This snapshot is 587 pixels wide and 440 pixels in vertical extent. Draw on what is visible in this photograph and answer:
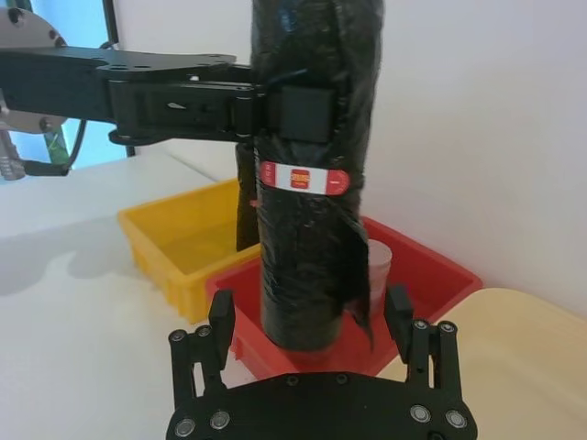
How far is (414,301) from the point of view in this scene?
1.448 feet

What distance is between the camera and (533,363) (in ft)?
1.190

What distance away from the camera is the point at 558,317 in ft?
1.115

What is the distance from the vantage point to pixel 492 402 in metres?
0.337

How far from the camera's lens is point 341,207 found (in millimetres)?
138

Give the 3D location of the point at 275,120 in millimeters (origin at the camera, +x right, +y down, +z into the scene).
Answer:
(-7, -35, 126)

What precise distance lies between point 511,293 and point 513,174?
0.120 metres

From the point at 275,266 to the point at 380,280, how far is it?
0.258m

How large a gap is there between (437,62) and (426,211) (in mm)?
165

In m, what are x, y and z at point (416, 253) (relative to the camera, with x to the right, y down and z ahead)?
(0.145, 0.040, 0.429)

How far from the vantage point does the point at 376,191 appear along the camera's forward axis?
473 mm

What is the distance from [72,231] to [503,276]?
0.577m

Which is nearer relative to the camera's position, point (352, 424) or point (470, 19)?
point (352, 424)

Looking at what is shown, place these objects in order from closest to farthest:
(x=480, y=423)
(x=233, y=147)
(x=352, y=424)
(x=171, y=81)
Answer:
1. (x=352, y=424)
2. (x=171, y=81)
3. (x=480, y=423)
4. (x=233, y=147)

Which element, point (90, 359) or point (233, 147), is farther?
point (233, 147)

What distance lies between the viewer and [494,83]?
0.338 meters

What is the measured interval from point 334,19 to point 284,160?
0.159 ft

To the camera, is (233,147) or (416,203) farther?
(233,147)

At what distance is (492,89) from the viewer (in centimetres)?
34.0

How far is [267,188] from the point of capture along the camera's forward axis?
0.461 feet

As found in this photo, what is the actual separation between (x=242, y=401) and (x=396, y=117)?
0.383m

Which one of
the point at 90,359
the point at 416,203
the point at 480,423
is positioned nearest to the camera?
the point at 480,423

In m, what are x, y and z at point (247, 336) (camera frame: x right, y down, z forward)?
(-0.041, 0.099, 0.306)
